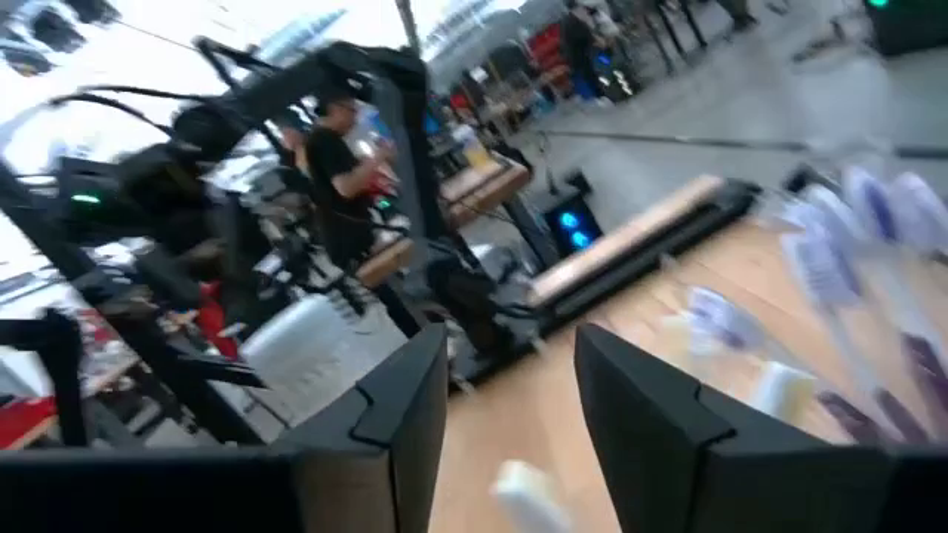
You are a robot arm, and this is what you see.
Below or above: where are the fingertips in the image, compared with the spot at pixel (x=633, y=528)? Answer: above
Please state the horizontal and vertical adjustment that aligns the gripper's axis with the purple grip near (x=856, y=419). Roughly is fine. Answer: right: 0.15 meters, down: 0.07 meters
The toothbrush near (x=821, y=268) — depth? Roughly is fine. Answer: approx. 0.18 meters
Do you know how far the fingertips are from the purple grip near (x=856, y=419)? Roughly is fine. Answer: approx. 0.18 meters
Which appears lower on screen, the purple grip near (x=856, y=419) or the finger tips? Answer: the purple grip near (x=856, y=419)
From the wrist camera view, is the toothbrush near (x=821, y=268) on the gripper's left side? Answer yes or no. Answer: no
